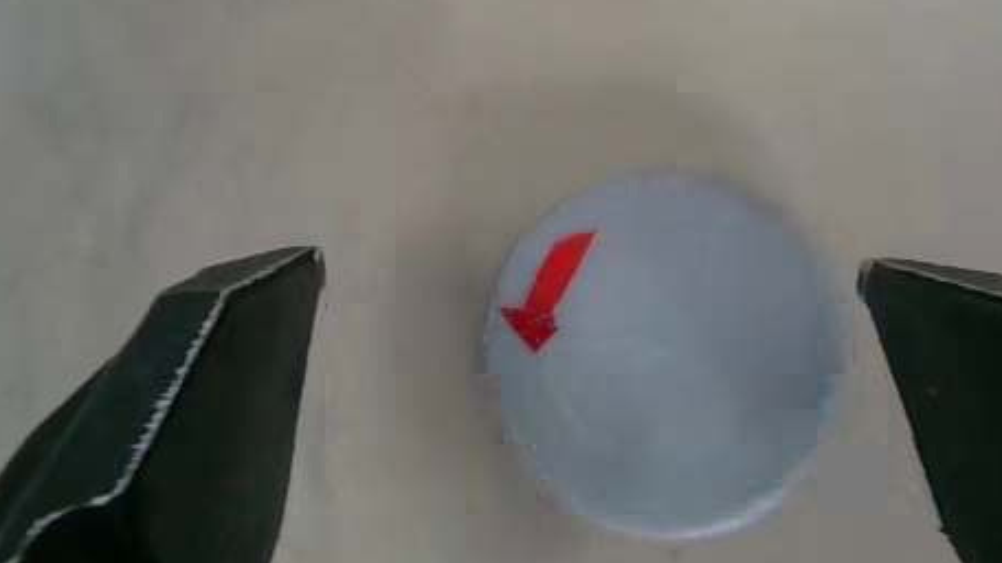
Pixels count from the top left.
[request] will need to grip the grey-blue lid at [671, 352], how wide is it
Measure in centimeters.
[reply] 4.8 cm
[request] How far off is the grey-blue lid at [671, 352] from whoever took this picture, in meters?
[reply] 0.116 m
